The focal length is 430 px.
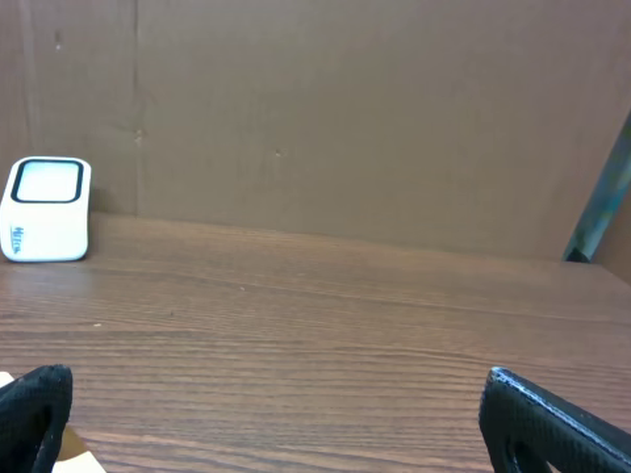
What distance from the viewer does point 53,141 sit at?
568mm

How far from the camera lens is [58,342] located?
35.3cm

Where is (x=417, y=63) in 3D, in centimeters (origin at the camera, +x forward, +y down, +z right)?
(58.7, -23.2, 13.5)

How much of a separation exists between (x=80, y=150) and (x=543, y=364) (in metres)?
0.63

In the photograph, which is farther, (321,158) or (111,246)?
(321,158)

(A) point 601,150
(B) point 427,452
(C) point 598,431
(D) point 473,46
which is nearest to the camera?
(C) point 598,431

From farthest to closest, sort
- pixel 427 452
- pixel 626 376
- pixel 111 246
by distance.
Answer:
pixel 111 246 > pixel 626 376 > pixel 427 452

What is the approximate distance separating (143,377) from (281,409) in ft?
0.38

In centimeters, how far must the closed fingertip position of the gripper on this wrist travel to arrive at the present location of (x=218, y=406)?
25.7

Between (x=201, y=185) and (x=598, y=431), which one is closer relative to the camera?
(x=598, y=431)

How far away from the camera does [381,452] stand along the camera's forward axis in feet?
1.04

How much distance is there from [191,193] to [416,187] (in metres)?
0.34

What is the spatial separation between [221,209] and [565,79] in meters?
0.52

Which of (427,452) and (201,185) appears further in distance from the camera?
(201,185)

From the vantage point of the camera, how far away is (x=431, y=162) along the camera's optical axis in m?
0.65

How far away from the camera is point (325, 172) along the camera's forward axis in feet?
2.08

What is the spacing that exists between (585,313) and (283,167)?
43.8cm

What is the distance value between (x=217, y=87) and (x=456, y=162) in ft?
1.18

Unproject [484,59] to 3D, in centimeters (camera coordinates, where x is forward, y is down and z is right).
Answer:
(59.4, -23.8, 22.5)

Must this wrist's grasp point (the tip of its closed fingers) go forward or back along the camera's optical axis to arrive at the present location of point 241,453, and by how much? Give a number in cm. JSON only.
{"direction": "forward", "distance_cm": 19.7}

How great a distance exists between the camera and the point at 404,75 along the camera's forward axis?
0.59 meters

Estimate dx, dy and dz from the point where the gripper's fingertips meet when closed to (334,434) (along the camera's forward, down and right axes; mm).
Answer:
(228, 114, 23)

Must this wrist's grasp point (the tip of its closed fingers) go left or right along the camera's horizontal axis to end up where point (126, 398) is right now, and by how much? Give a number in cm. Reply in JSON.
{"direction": "left", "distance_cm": 13.4}

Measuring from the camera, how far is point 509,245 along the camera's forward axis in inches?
28.11

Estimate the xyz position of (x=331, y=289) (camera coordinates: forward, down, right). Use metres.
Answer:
(0.515, 0.064, 0.018)

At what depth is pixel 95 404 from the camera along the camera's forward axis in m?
0.30

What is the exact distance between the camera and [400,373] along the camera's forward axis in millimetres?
400
